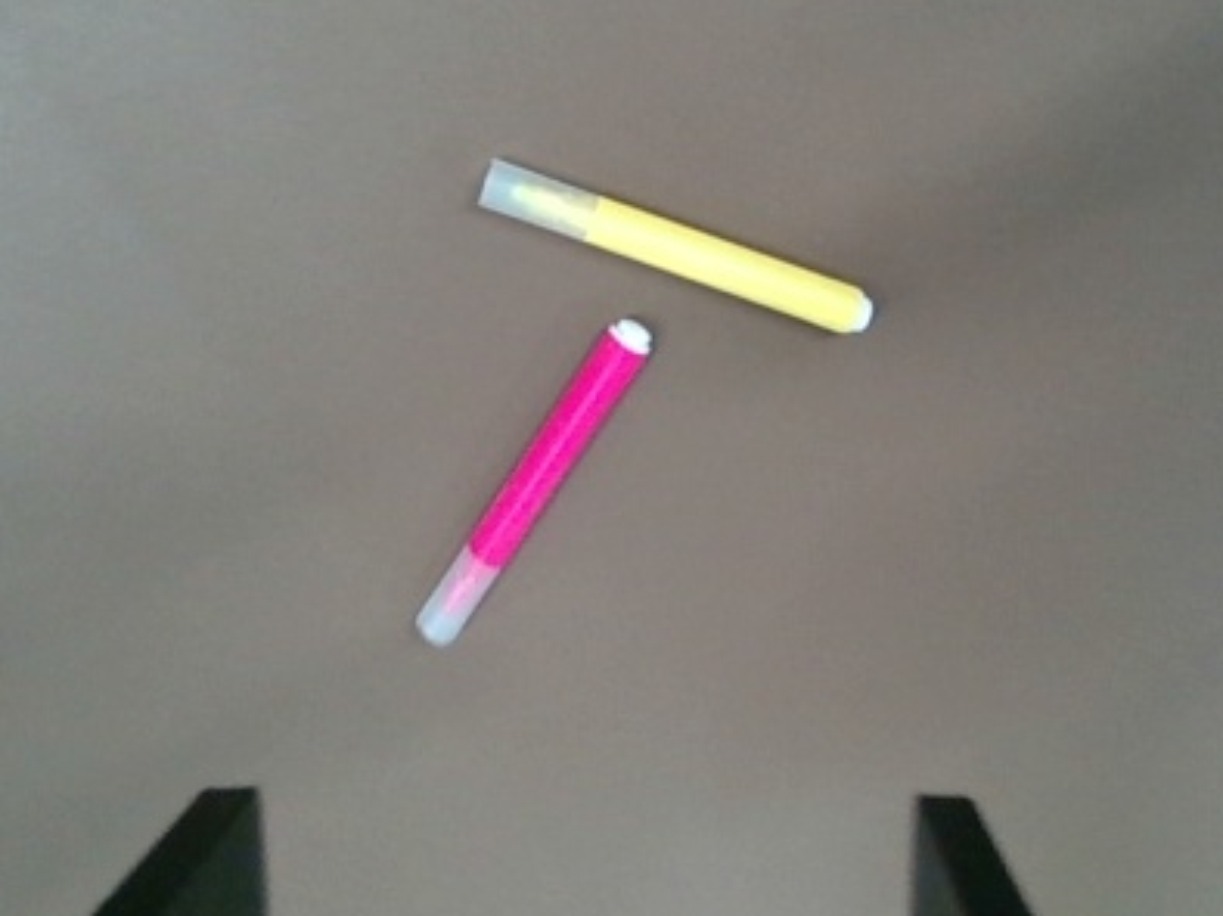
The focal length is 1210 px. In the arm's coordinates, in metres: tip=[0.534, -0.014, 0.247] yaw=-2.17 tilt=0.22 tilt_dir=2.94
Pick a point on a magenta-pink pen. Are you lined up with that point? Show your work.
Magenta-pink pen: at (619, 352)
Spot straight below the gripper: (571, 339)
Offset right in the image: about 0.015 m
Offset up in the image: about -0.003 m
Image right, in the arm's axes = (cos(yaw), sin(yaw)) = (cos(-2.17), sin(-2.17)) = (-0.564, -0.826)
Image up, in the arm's axes = (-sin(yaw), cos(yaw)) = (0.826, -0.564)
Move = offset right * image right + offset up * image up = 0.015 * (-0.564, -0.826) + (-0.003) * (0.826, -0.564) = (-0.011, -0.011) m
Target = tip + move = (0.534, -0.014) + (-0.011, -0.011) = (0.523, -0.025) m
Length of the move = sqrt((-0.011)^2 + (-0.011)^2) = 0.016 m
Lined up (within 0.02 m)? 0.016 < 0.02, so yes
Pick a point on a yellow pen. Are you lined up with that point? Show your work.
Yellow pen: at (516, 190)
Spot straight below the gripper: (571, 339)
Offset right in the image: about -0.015 m
Offset up in the image: about 0.052 m
Image right, in the arm's axes = (cos(yaw), sin(yaw)) = (cos(-2.17), sin(-2.17)) = (-0.564, -0.826)
Image up, in the arm's axes = (-sin(yaw), cos(yaw)) = (0.826, -0.564)
Move = offset right * image right + offset up * image up = -0.015 * (-0.564, -0.826) + 0.052 * (0.826, -0.564) = (0.051, -0.017) m
Target = tip + move = (0.534, -0.014) + (0.051, -0.017) = (0.585, -0.031) m
Length of the move = sqrt(0.051^2 + (-0.017)^2) = 0.054 m
Lined up (within 0.02 m)? 0.054 >= 0.02, so no
